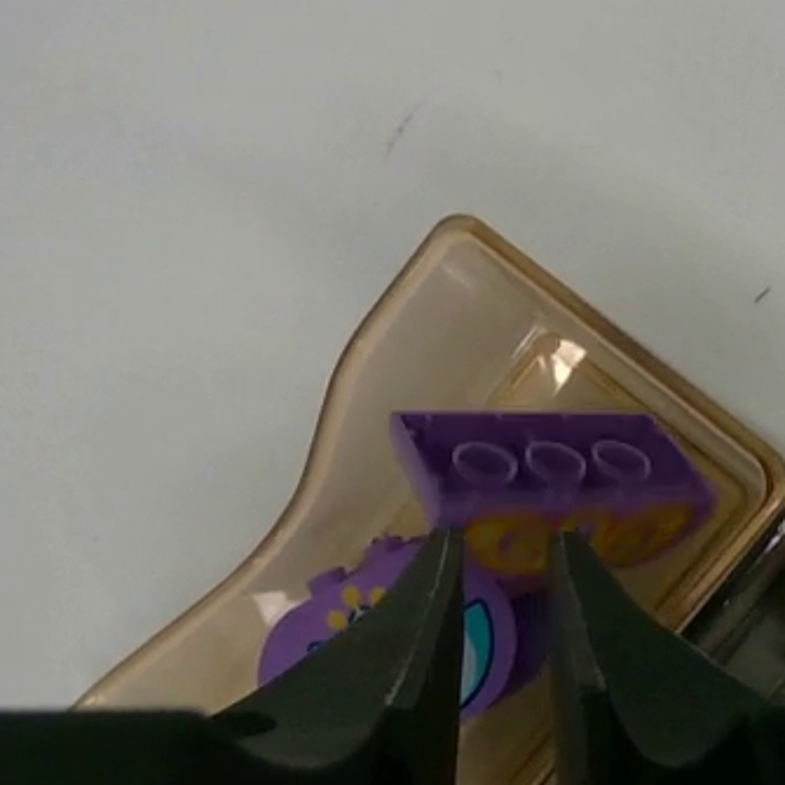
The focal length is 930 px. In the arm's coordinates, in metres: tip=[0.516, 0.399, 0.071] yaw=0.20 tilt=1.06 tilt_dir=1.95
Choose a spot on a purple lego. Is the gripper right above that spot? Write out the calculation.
Purple lego: pixel (551, 465)
Where the gripper would land: (512, 551)
Offset right in the picture ~ 0.006 m
Offset up in the picture ~ 0.015 m
Picture right, in the arm's axes = (cos(yaw), sin(yaw)) = (cos(0.20), sin(0.20)) = (0.980, 0.199)
Picture up, in the arm's axes = (-sin(yaw), cos(yaw)) = (-0.199, 0.980)
Move = offset right * picture right + offset up * picture up = 0.006 * (0.980, 0.199) + 0.015 * (-0.199, 0.980) = (0.003, 0.016) m
Target = tip + move = (0.516, 0.399) + (0.003, 0.016) = (0.519, 0.415) m
Distance to move = sqrt(0.003**2 + 0.016**2) = 0.016 m
Lined up (within 0.02 m)? 0.016 < 0.02, so yes
